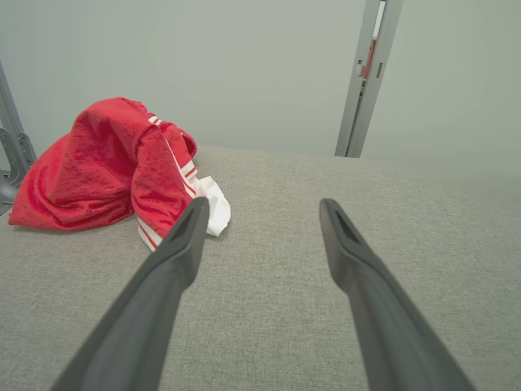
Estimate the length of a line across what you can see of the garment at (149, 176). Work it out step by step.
Physical size ≈ 20.0 cm
Opposite edges: (40, 156), (219, 189)
Apparent size = √((219 - 40)² + (189 - 156)²) = 182 px
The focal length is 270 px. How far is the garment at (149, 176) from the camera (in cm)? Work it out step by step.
Depth = focal length · physical size / apparent size = 270 · 20.0 / 182 = 29.7 cm
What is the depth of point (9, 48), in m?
0.703
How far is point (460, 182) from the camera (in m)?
0.408
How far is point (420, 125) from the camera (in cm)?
73.2
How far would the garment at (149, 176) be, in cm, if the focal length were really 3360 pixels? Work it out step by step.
Depth = focal length · physical size / apparent size = 3360 · 20.0 / 182 = 369.2 cm
